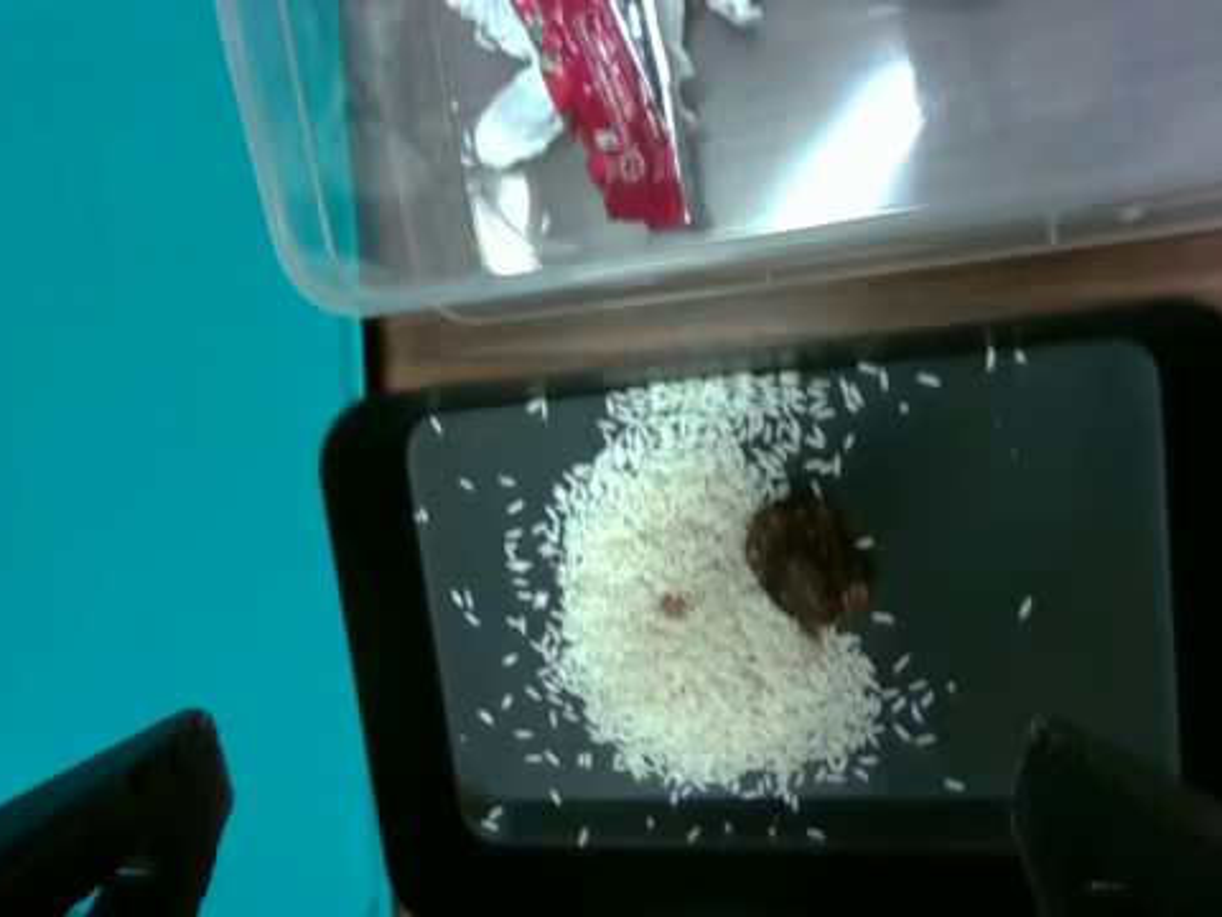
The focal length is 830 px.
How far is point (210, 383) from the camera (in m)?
0.316
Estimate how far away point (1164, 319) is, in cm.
22.7
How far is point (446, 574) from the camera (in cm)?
30.5
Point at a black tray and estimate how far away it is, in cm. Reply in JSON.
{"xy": [1078, 462], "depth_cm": 25.4}
